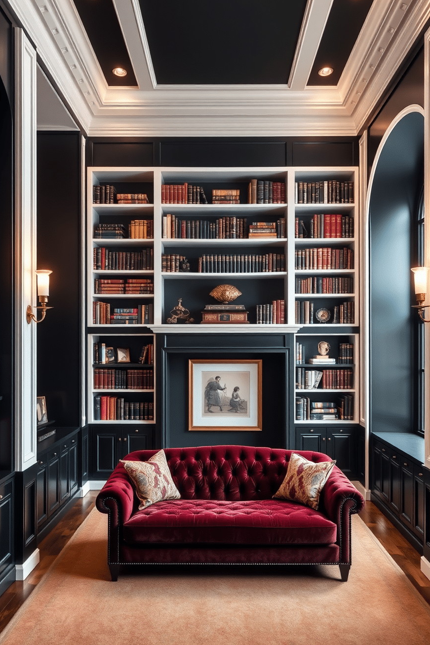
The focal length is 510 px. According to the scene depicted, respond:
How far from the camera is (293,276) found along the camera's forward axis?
5.54 meters

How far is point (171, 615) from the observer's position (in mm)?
2999

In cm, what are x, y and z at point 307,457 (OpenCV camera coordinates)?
(76, 109, 416)

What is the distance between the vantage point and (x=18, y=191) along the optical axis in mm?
3529

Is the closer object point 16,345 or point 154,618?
point 154,618

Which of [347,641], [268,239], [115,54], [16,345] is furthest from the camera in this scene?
[268,239]

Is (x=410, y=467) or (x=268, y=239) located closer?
(x=410, y=467)

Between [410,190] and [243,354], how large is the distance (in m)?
2.46

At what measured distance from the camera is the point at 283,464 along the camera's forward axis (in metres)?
4.12

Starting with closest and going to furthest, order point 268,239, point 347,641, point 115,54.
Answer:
1. point 347,641
2. point 115,54
3. point 268,239

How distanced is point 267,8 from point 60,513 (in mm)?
4606

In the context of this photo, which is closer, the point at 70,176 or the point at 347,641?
the point at 347,641

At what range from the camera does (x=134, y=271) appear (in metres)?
5.62

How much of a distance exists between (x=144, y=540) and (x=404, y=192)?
160 inches

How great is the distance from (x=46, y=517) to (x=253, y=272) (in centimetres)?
312

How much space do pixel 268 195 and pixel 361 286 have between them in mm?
1398

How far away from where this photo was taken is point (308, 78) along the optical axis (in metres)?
5.06

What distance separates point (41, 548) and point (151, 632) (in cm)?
158

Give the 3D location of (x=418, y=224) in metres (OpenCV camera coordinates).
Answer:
(2.08, -1.00, 5.22)

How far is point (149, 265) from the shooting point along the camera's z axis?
5680mm

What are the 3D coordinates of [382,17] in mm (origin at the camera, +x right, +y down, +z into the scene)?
(1280, -2324, 3892)

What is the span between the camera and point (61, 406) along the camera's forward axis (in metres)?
5.34

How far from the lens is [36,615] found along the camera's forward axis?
3.01m
